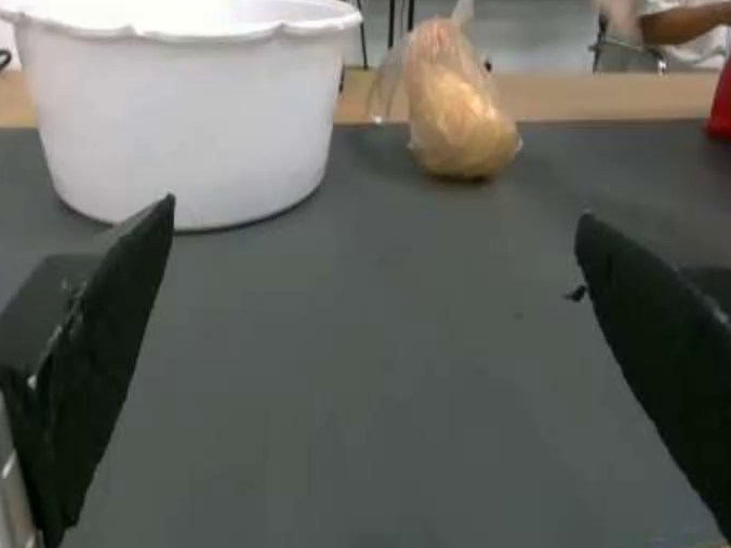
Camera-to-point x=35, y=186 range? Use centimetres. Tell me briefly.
It's about 34 centimetres away.
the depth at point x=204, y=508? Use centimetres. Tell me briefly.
About 16 centimetres.
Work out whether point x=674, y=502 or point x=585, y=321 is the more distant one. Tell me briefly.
Point x=585, y=321 is further away.
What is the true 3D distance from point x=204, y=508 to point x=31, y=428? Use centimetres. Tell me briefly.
Around 9 centimetres, point to point.
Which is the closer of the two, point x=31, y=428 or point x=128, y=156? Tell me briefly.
I'd say point x=31, y=428.
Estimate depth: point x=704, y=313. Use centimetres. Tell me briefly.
Its depth is about 9 centimetres.
